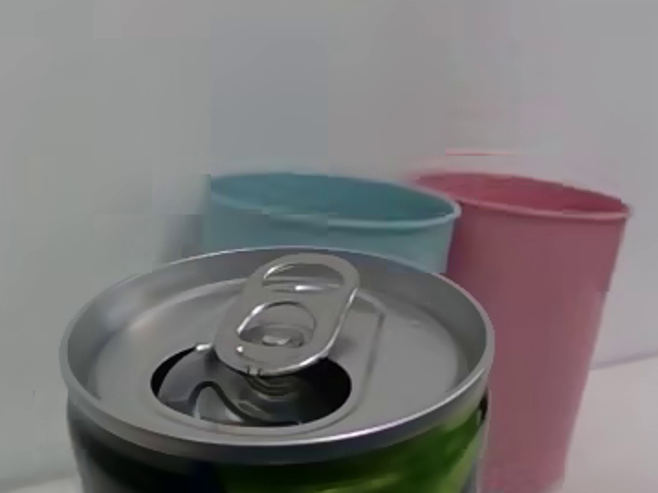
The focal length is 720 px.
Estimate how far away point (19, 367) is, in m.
0.48
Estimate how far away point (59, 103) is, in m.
0.44
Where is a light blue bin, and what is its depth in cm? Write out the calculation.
Position in the image: (252, 209)
Endpoints: (205, 207), (451, 229)
Span in the image = sqrt((451 - 205)^2 + (229 - 207)^2) = 247 px
True span ≈ 14.6 cm
Distance from the camera = focal length * true span / span in the image = 720 * 14.6 / 247 = 42.6 cm
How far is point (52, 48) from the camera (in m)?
0.43
